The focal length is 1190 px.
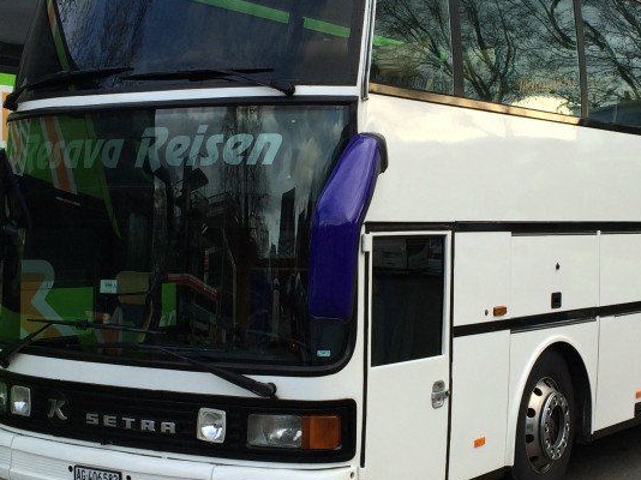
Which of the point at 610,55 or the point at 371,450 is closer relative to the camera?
the point at 371,450

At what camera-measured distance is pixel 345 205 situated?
5.20 meters

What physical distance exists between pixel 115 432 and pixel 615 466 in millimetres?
4422

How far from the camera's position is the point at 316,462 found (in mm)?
5461

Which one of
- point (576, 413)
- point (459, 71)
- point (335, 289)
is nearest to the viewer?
point (335, 289)

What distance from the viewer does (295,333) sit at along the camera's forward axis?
551 cm

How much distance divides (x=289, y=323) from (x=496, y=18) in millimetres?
2522

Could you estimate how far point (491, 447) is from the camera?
6.73 metres

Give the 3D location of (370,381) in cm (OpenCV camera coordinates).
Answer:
(24, 67, 563)

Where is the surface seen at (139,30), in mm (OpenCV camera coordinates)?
(-927, -1076, 6134)

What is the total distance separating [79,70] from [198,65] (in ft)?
2.49

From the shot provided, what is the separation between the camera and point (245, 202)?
562 centimetres

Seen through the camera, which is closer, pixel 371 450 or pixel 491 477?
pixel 371 450

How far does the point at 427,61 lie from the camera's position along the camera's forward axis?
20.4 ft

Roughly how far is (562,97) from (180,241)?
3.02 metres

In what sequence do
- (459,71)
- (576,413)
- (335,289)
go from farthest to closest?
1. (576,413)
2. (459,71)
3. (335,289)

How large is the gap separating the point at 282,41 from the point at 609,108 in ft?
10.6

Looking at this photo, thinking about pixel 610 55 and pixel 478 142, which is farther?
pixel 610 55

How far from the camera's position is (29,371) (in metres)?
6.29

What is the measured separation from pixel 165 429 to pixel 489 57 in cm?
281

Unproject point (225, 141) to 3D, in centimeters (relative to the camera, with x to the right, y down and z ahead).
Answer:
(-45, -47, 569)

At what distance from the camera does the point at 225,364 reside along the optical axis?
558cm

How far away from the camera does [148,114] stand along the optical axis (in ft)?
19.4
